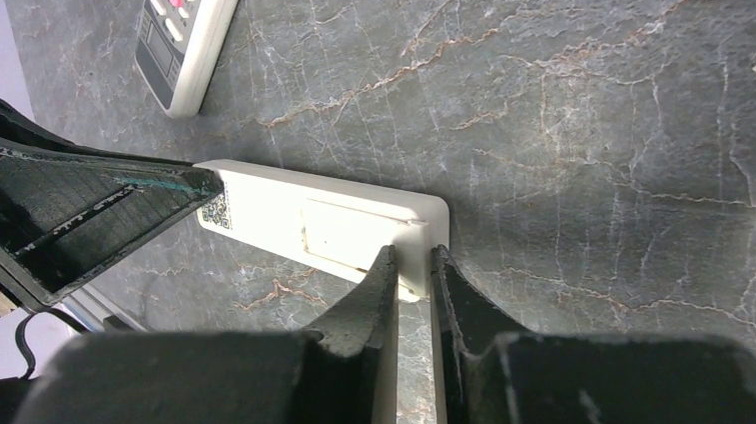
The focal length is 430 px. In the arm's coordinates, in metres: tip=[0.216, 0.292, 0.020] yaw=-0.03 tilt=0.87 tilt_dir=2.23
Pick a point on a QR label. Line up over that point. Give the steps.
QR label: pixel (215, 213)
Spot straight below the gripper: (445, 240)
Error right in the picture ≈ -0.123 m
Error up in the picture ≈ -0.005 m, ignoring height (the point only appears above the landing spot because of the viewpoint)
Picture right, in the arm's axes = (cos(yaw), sin(yaw)) = (cos(-0.03), sin(-0.03)) = (1.000, -0.030)
Picture up, in the arm's axes = (-sin(yaw), cos(yaw)) = (0.030, 1.000)
Move = error right × picture right + error up × picture up = -0.123 × (1.000, -0.030) + (-0.005) × (0.030, 1.000) = (-0.123, -0.001) m
Target = tip + move = (0.216, 0.292) + (-0.123, -0.001) = (0.093, 0.291) m
Distance to move = √((-0.123)² + (-0.001)²) = 0.123 m
Lined up already (within 0.02 m)? 0.123 ≥ 0.02, so no
